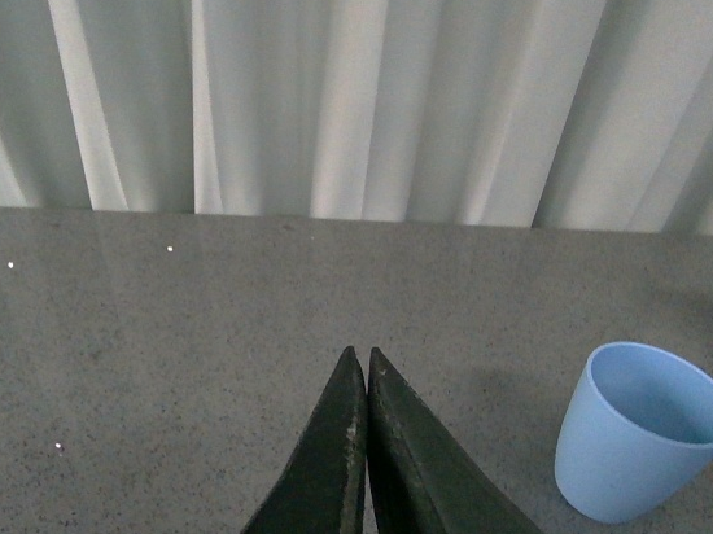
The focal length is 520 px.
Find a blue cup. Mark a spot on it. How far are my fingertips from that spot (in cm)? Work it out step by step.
Where the fingertips would meet: at (351, 366), depth ≈ 10.2 cm
Blue cup: at (635, 432), depth ≈ 27.3 cm
Forward = object depth - fingertip depth = 27.3 - 10.2 = 17.1 cm
Right of the fingertips ≈ 16.7 cm
Down from the fingertips ≈ 7.2 cm
Distance = √(forward² + right² + down²) = √(17.1² + 16.7² + 7.2²) = 25.0 cm
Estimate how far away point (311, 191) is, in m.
0.651
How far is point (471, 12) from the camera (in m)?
0.525
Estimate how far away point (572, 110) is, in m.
0.582
